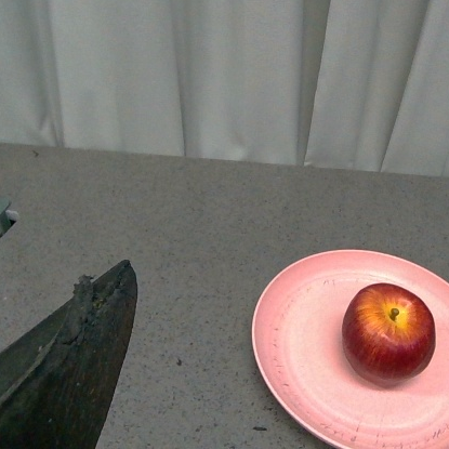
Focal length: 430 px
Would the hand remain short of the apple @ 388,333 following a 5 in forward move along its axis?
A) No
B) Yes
B)
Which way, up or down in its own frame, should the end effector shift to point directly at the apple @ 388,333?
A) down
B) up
A)
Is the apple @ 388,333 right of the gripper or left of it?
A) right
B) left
A)
